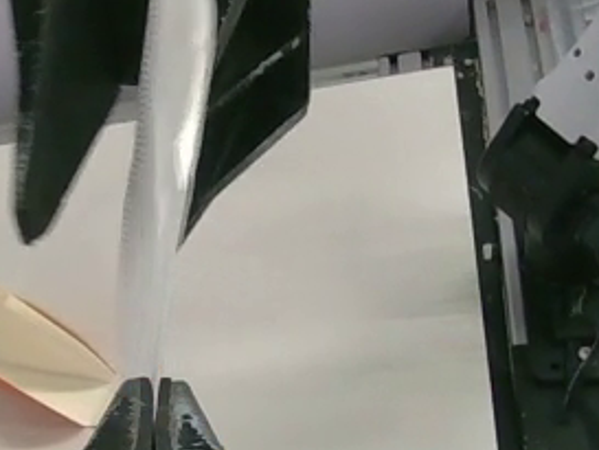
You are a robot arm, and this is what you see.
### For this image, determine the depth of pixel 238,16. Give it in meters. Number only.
0.215

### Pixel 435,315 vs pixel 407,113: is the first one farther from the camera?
No

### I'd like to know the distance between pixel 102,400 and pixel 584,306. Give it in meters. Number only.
0.368

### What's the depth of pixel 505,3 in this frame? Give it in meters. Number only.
0.848

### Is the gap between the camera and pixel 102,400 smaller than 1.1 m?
Yes

